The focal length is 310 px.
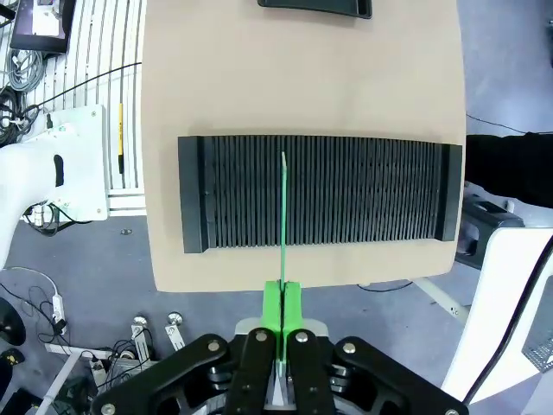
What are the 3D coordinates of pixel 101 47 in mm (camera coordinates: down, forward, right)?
(-363, 524, -380)

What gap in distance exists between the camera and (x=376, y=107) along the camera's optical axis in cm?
49.6

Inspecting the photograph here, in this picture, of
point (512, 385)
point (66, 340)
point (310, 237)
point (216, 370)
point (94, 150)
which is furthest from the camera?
point (66, 340)

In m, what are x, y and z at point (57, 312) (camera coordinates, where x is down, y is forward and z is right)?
(0.548, 1.365, -1.231)

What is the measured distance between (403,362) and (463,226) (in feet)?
3.229

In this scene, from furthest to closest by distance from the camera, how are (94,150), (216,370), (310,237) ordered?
(94,150)
(310,237)
(216,370)

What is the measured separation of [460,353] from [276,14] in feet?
2.882

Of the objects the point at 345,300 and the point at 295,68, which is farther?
the point at 345,300

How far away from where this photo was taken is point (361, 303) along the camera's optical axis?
1615 mm

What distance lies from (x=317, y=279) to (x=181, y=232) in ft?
0.838

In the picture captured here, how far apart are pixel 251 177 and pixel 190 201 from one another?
0.101 metres

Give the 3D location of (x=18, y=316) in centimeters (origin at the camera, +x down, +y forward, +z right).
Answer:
(62.5, 133.8, -158.2)

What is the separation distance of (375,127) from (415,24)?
229 mm

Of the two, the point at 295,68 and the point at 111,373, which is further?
the point at 111,373

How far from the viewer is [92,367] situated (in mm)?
1411

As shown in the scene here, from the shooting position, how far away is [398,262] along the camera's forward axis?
0.564 meters

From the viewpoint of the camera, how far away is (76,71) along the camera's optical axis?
1.733 feet

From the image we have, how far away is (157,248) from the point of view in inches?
19.88

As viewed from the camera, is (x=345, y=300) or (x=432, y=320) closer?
(x=345, y=300)

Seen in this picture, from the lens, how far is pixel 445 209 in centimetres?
50.5

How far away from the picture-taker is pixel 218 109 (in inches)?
18.42

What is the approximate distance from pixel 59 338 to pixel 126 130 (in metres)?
1.605

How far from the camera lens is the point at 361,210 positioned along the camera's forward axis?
50.9 cm
